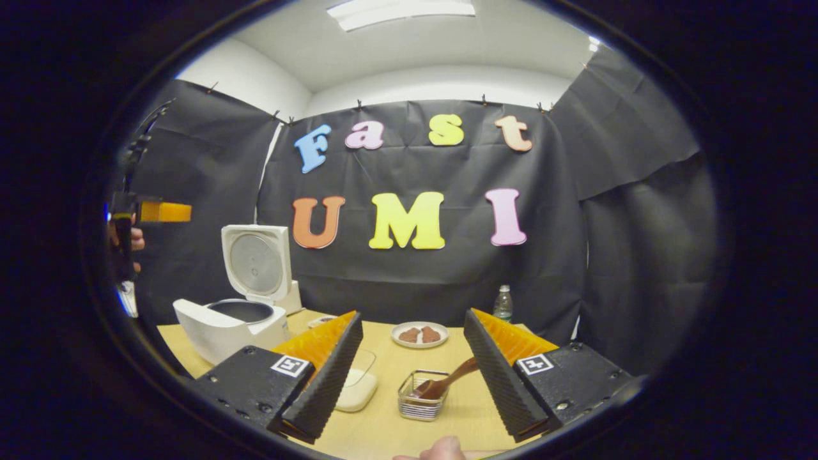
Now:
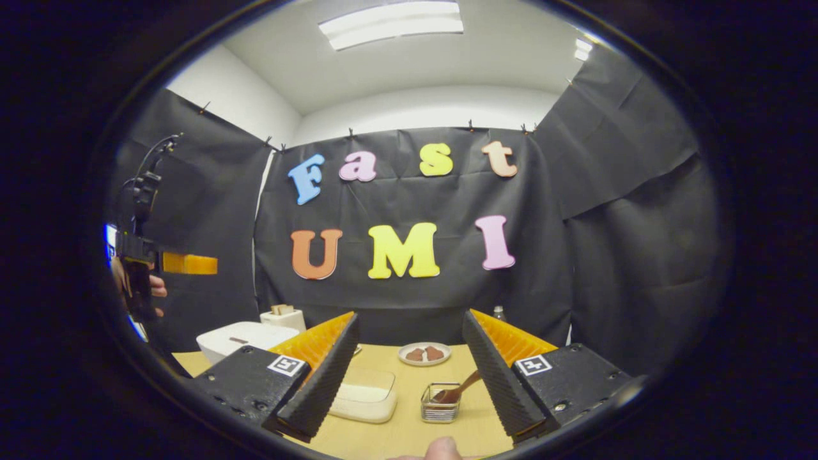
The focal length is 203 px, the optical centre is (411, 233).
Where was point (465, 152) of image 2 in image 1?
[477, 124]
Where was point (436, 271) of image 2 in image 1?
[440, 243]
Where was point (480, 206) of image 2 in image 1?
[491, 178]
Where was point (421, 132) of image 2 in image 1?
[432, 104]
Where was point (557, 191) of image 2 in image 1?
[573, 170]
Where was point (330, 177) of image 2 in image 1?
[336, 146]
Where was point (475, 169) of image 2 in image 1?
[487, 141]
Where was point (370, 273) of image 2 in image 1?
[371, 243]
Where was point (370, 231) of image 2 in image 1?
[374, 199]
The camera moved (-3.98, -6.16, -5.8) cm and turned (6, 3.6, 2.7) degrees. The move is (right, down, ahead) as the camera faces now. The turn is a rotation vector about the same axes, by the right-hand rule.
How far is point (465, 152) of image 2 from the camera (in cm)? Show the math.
Match in image 1: (477, 124)
Lens distortion: too large to triangulate
Depth ~ 111.2 cm
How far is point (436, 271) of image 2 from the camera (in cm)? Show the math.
Match in image 1: (440, 243)
Lens distortion: small
With the camera's turn undone = (440, 243) rotated by (-6, -3.6, -2.7) degrees = (428, 263)
Parallax in x = 428 - 436 = -8 px, too small to triangulate
Depth ~ 95.0 cm
